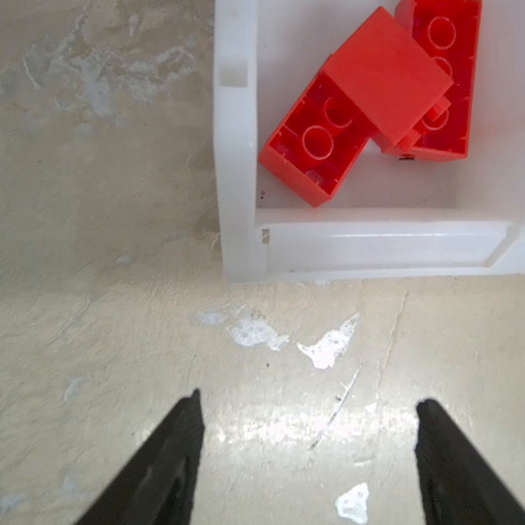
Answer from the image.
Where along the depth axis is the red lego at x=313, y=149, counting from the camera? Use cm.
14.9 centimeters
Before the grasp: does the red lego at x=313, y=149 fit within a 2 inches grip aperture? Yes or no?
yes
